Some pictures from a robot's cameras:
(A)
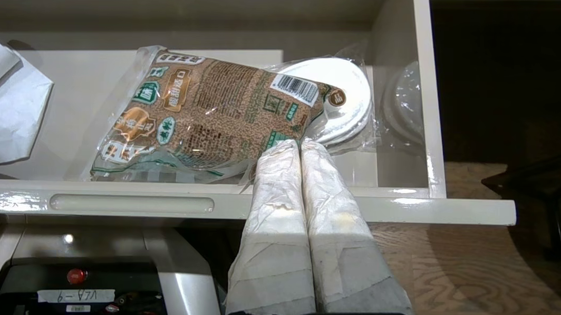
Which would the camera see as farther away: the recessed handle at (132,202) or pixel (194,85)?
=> pixel (194,85)
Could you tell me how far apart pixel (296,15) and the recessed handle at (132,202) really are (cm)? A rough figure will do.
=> 34
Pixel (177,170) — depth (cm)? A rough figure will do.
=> 28
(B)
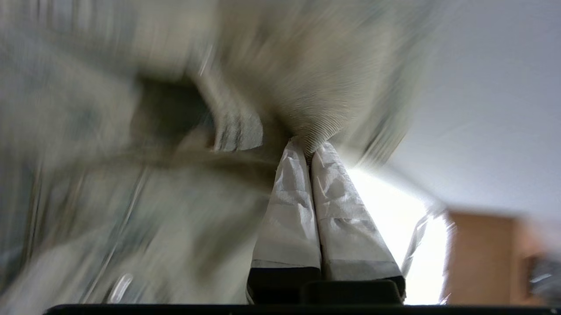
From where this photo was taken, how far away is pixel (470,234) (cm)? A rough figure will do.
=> 60
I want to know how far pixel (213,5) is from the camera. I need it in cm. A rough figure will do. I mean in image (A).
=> 42
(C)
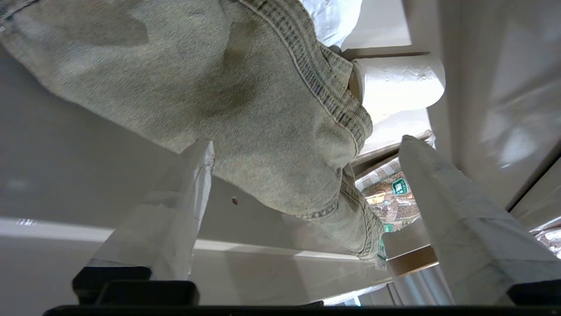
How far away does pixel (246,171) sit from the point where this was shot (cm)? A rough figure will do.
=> 19
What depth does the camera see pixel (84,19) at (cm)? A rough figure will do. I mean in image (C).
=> 14
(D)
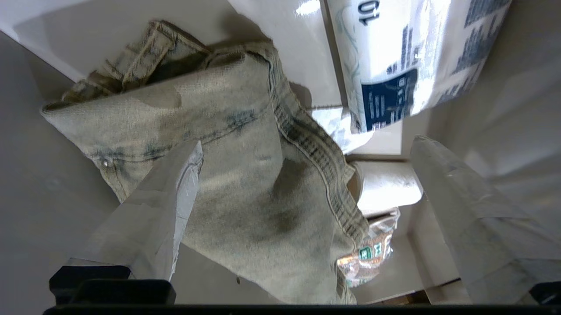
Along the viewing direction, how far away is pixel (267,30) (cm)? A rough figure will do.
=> 19
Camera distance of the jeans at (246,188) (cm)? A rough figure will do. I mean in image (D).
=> 20
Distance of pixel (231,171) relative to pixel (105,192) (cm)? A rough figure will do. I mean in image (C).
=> 8
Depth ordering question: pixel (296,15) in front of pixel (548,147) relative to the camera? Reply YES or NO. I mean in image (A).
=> YES.
